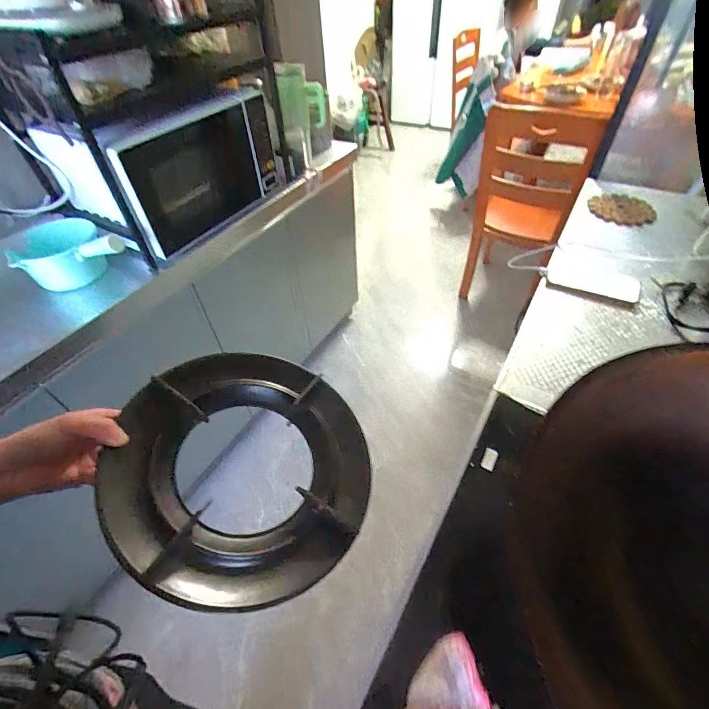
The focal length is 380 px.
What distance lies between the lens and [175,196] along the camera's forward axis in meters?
0.908

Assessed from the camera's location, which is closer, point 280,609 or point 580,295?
point 580,295

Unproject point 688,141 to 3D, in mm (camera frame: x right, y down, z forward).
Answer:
(1525, -971, 1720)

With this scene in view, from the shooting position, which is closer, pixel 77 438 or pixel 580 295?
pixel 77 438

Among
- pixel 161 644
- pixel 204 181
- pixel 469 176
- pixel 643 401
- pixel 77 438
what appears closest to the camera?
pixel 77 438

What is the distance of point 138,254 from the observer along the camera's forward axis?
34.18 inches

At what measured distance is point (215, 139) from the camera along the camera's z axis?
843mm

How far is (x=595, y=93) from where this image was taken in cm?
175.2

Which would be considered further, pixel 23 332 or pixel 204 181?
pixel 204 181

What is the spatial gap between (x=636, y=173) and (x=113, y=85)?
229.5 cm

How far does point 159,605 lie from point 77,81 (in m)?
1.251

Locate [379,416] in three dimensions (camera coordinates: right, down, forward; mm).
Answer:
(95, 236, 1433)

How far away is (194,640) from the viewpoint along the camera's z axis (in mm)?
1016

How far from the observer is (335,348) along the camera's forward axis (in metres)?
1.675

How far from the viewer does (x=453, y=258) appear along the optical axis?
1.993 meters

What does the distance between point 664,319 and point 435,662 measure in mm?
680

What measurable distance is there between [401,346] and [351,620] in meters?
1.150

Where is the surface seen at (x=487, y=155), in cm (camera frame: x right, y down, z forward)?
(53.7, -80.2, 151.6)

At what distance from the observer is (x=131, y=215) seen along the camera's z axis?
794 millimetres

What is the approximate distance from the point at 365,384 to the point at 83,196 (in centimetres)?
104.3

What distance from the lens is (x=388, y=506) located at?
123.5 centimetres

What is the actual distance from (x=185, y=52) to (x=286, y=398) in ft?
3.560

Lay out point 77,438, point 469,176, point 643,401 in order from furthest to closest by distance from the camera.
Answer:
point 469,176
point 643,401
point 77,438
